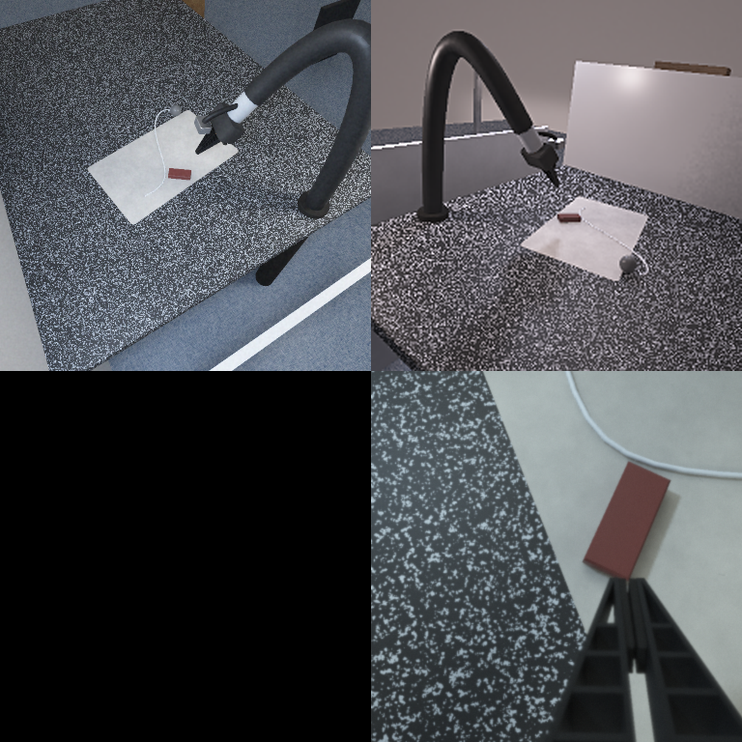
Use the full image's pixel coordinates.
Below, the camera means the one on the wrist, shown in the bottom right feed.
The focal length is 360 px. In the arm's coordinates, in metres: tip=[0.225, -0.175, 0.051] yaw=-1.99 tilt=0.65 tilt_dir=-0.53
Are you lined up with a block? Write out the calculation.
Block: at (627, 522)
Going straight down, the gripper lands at: (594, 596)
Error right in the image: about 0.019 m
Error up in the image: about 0.047 m
Image right, in the arm's axes = (cos(yaw), sin(yaw)) = (cos(-1.99), sin(-1.99)) = (-0.407, -0.913)
Image up, in the arm's axes = (-sin(yaw), cos(yaw)) = (0.913, -0.407)
Move = error right * image right + error up * image up = 0.019 * (-0.407, -0.913) + 0.047 * (0.913, -0.407) = (0.035, -0.036) m
Target = tip + move = (0.225, -0.175) + (0.035, -0.036) = (0.260, -0.211) m
Length of the move = sqrt(0.035^2 + (-0.036)^2) = 0.050 m
Lined up (within 0.02 m)? 0.050 >= 0.02, so no
